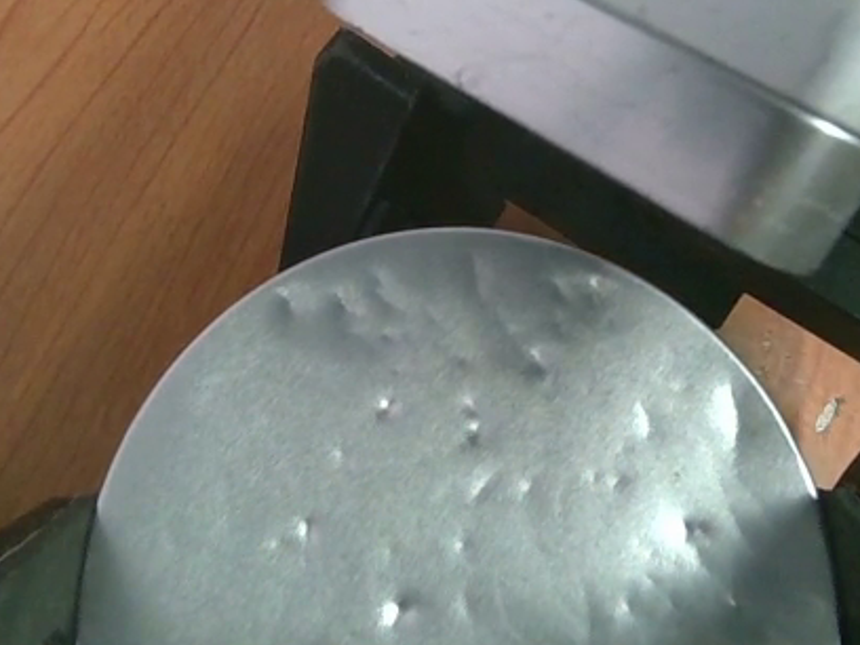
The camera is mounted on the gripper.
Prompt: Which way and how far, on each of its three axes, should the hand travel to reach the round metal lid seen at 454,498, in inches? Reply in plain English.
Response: 0.0in left, 0.3in up and 0.0in forward in the hand's frame.

